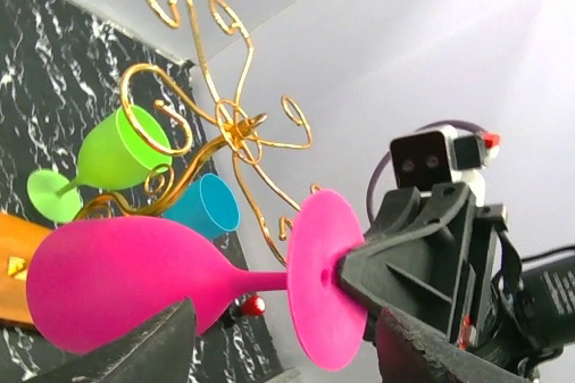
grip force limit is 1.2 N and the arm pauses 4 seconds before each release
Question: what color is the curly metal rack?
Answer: shiny gold

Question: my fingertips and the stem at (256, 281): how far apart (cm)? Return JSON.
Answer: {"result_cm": 5.2}

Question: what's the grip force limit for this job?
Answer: the grip force limit is 1.2 N.

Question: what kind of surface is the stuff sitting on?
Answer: it's a black surface with white marble-like veins.

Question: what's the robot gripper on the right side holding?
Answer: a pink wine glass, by its base

